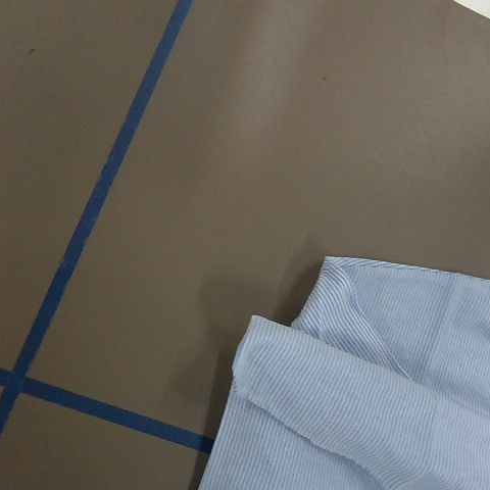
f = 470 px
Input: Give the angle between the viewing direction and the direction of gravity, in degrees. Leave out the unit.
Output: 12
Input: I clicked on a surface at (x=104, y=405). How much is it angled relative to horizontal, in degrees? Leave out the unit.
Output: 0
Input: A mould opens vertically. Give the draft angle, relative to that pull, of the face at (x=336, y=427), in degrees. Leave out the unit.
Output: 60
